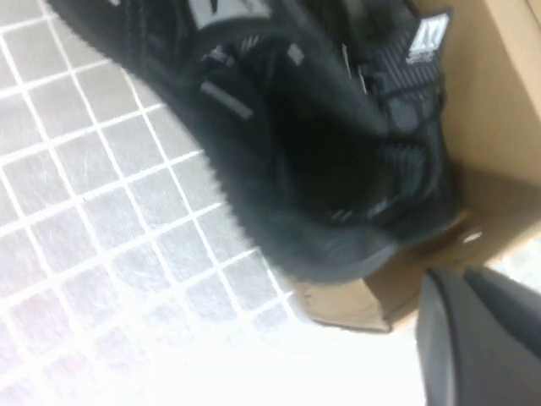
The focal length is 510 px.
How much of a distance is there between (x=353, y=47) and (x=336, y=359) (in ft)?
0.86

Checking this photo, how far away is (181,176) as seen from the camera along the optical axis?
1.407 ft

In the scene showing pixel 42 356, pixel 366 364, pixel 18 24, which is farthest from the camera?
pixel 366 364

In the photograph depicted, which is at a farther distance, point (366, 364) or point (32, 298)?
point (366, 364)

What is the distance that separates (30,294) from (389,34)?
0.34m

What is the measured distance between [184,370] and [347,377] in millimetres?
143

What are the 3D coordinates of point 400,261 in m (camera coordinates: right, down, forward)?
(0.126, 0.049, 0.470)

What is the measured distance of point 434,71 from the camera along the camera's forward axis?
42.8 cm

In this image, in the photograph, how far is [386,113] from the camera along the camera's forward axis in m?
0.42

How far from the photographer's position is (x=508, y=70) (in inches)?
16.10

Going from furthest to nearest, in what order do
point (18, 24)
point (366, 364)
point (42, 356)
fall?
1. point (366, 364)
2. point (18, 24)
3. point (42, 356)

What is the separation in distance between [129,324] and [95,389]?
52mm

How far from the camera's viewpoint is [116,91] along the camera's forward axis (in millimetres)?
422

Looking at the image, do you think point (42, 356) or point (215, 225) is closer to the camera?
point (42, 356)

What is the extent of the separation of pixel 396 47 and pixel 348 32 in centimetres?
4.1

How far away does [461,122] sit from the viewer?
47.0 cm

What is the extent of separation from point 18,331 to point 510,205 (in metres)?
0.42

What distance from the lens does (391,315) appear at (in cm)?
33.8

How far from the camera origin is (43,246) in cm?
38.5

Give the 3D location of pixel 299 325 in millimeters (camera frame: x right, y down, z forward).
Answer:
(31, 100, 440)

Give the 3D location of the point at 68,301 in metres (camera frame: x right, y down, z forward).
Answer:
(-0.146, 0.069, 0.384)

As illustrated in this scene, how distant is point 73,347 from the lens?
380 millimetres
